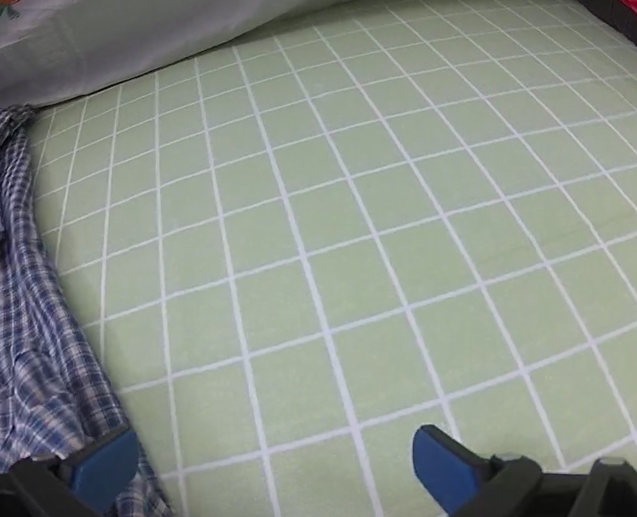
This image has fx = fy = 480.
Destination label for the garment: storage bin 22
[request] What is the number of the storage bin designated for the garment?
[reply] The garment is designated for storage bin number 22.
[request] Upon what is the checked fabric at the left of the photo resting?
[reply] The checked fabric is resting on a pale green surface patterned with a grid of white lines.
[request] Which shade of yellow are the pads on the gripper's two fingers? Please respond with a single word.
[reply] Blue
[request] Can you tell how far the point at (x=506, y=295) is from the camera? In centimetres, please.
[reply] 19.9 centimeters.
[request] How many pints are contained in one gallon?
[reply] One gallon contains eight pints.
[request] the green grid sheet at (x=398, y=254) or the point at (x=382, y=398) nearer to camera
[reply] The point at (x=382, y=398).
[request] farther from camera: the point at (x=292, y=72) than the point at (x=575, y=382)?
[reply] Yes.
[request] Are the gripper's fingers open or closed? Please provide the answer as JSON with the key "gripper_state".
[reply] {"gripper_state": "open"}
